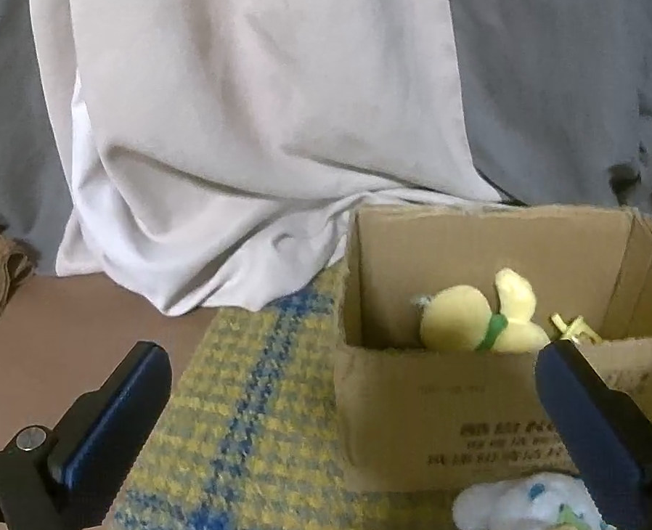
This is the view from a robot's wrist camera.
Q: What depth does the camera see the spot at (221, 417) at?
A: About 360 mm.
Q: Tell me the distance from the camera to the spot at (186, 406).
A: About 368 mm.
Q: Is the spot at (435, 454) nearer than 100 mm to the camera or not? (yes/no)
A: No.
